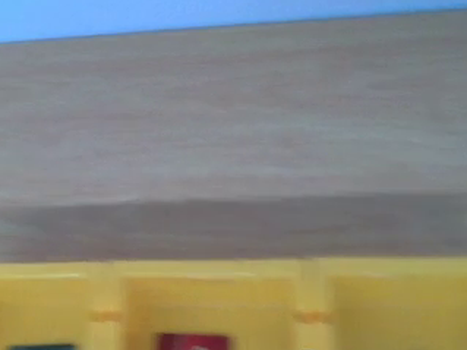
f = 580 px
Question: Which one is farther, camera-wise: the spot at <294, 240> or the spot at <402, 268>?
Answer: The spot at <294, 240>.

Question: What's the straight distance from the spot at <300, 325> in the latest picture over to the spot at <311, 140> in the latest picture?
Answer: Around 18.0 centimeters.

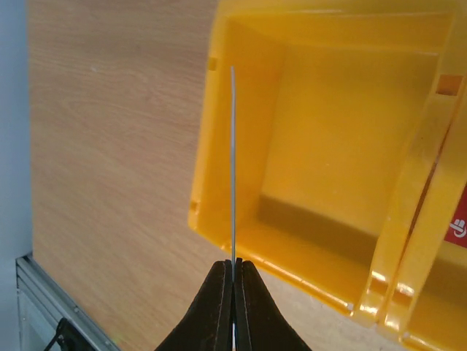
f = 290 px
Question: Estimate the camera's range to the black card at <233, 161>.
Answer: Around 18.5 centimeters.

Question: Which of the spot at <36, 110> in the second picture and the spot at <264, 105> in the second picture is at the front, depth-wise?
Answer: The spot at <264, 105> in the second picture.

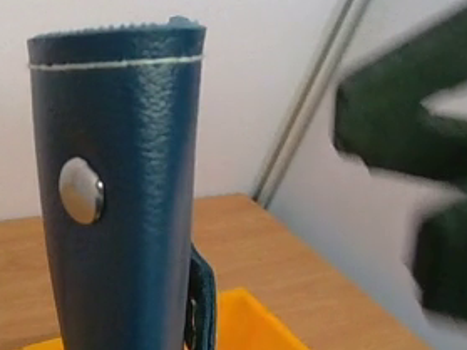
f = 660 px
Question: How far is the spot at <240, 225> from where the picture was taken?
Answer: Around 89.3 centimeters.

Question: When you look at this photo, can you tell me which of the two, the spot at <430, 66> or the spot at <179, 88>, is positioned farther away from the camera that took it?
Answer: The spot at <430, 66>.

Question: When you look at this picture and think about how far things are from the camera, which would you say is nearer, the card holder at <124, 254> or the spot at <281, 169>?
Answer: The card holder at <124, 254>.

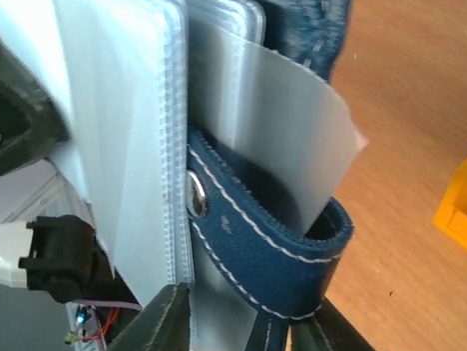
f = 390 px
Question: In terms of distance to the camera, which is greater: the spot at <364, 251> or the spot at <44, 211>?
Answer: The spot at <44, 211>.

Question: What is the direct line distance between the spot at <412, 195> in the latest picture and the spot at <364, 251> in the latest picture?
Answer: Around 8.1 centimeters.

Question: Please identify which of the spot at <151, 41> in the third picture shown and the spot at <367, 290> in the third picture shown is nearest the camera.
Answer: The spot at <151, 41> in the third picture shown.

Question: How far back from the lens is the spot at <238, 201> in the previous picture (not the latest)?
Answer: Around 95.3 centimeters.

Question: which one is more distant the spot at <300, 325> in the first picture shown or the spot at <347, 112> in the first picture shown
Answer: The spot at <347, 112> in the first picture shown.

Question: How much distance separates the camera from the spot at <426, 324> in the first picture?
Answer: Around 39.4 centimeters.

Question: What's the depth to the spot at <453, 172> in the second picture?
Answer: Around 10.4 centimeters.

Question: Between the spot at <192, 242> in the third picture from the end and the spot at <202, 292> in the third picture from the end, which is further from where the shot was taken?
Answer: The spot at <192, 242> in the third picture from the end.

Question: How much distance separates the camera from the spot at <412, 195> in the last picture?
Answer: Around 42.8 centimeters.

